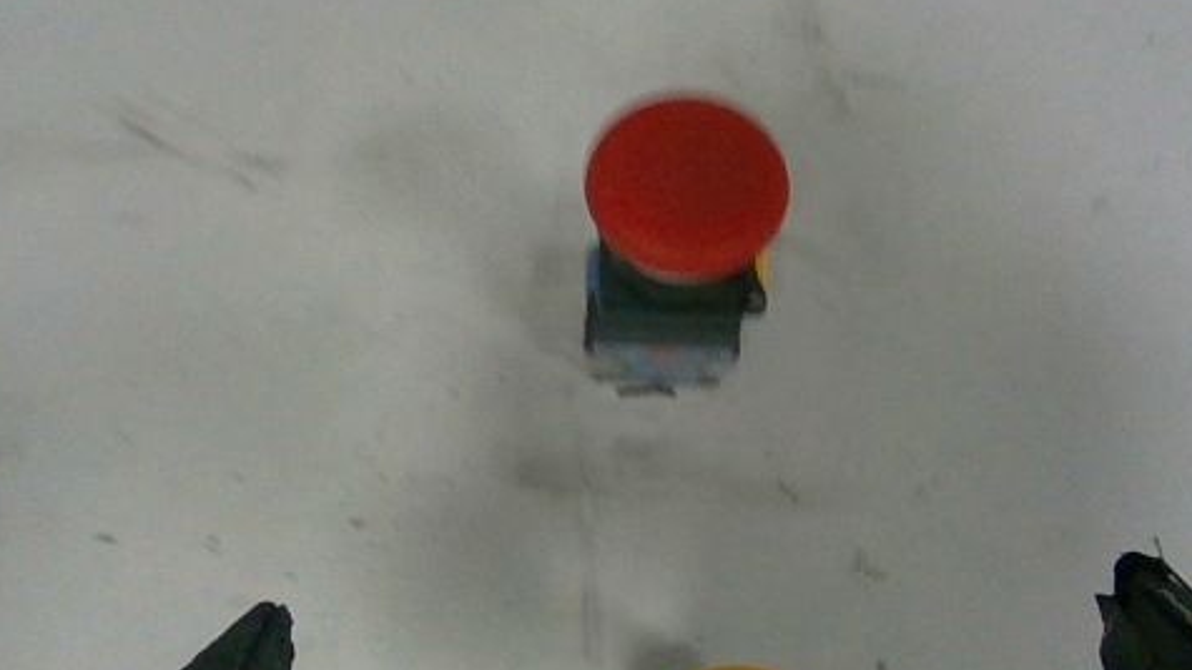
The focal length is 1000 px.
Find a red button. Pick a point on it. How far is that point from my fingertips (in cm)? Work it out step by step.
Where the fingertips would meet: pixel (659, 608), depth ≈ 10.0 cm
Red button: pixel (688, 189), depth ≈ 18.5 cm
Ahead = object depth - fingertip depth = 18.5 - 10.0 = 8.5 cm
Right of the fingertips ≈ 1.2 cm
Down from the fingertips ≈ -5.8 cm
Distance = sqrt(ahead^2 + right^2 + down^2) = sqrt(8.5^2 + 1.2^2 + (-5.8)^2) = 10.4 cm
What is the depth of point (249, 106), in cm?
27.8
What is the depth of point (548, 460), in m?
0.24
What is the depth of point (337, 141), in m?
0.27
